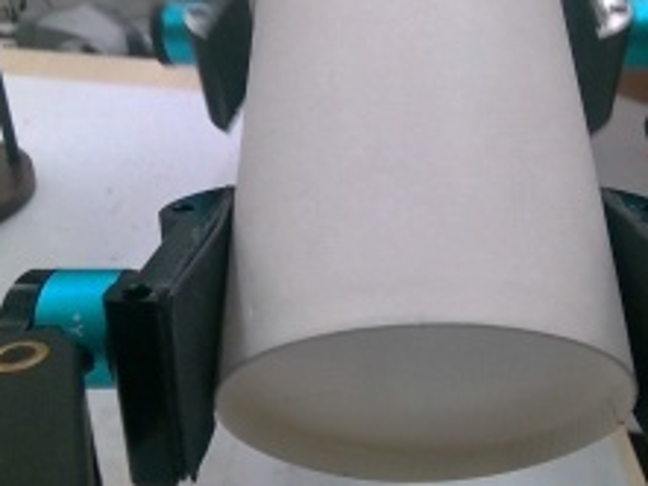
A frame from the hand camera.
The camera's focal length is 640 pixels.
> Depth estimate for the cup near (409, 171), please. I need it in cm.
Approximately 7.8 cm.
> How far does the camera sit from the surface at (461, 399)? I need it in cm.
Approximately 8.5 cm.
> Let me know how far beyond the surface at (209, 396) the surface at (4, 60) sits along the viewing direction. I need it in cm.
Approximately 46.6 cm.
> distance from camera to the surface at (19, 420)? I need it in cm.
Approximately 6.2 cm.
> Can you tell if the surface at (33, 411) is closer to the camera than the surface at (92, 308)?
Yes.
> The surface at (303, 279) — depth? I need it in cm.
Approximately 7.7 cm.
